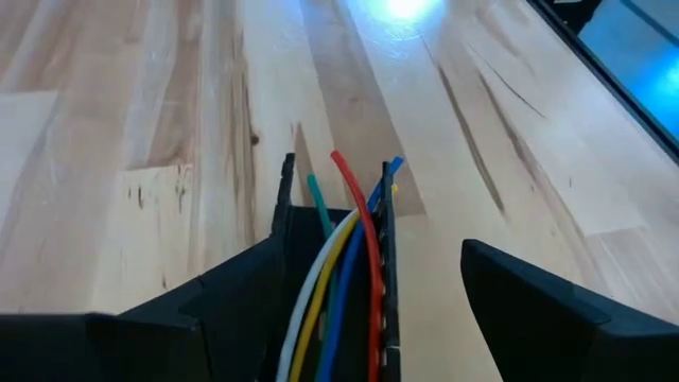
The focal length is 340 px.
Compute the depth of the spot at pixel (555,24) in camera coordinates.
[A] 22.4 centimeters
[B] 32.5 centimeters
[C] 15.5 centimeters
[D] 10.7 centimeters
[B]
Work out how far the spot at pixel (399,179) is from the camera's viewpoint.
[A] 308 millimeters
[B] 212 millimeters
[B]
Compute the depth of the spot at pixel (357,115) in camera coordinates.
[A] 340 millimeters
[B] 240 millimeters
[B]
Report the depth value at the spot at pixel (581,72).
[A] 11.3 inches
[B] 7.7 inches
[A]
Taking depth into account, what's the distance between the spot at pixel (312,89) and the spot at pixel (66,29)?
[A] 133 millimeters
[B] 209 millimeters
[B]
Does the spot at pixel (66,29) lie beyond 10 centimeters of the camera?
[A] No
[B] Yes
[B]
